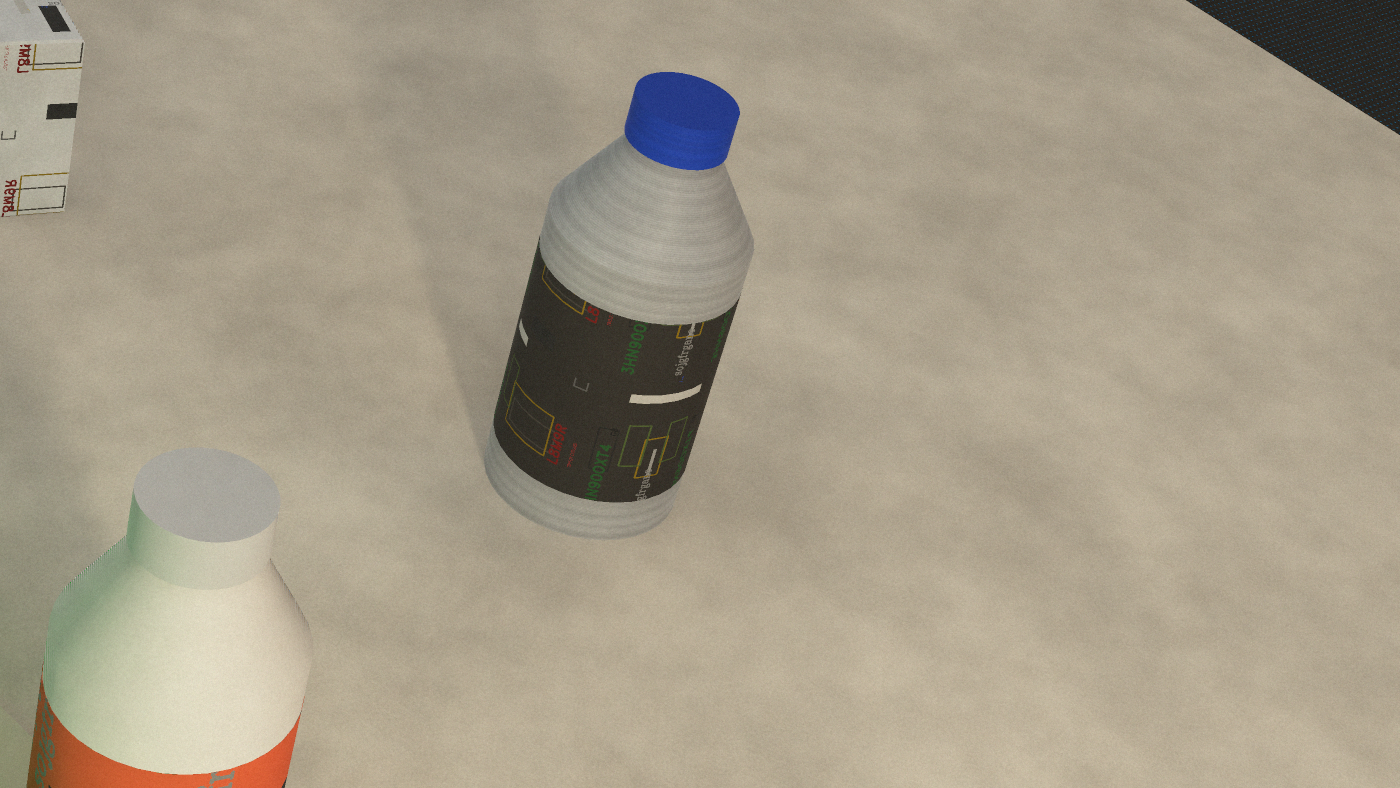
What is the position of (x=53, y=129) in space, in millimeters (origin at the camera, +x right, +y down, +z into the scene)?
(-204, -83, 796)

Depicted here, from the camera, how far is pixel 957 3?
1107mm

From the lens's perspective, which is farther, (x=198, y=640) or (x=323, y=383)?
(x=323, y=383)

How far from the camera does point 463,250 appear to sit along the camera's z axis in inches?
33.80

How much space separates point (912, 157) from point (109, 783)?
1.740ft

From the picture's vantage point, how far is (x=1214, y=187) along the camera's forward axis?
103.1 centimetres

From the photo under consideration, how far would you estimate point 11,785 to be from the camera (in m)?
0.619

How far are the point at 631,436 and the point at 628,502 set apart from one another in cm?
2.6

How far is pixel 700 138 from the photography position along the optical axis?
2.262 ft

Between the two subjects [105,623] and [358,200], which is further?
[358,200]

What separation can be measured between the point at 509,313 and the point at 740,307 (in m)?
0.086

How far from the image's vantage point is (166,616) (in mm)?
518

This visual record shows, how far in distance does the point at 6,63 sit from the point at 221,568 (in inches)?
12.36

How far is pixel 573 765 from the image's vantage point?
677mm

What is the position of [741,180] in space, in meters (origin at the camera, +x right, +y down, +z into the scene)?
(0.015, -0.080, 0.941)

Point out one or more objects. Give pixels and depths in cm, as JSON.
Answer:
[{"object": "bottle", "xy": [177, 642], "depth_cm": 51.9}]

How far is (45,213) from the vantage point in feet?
2.675
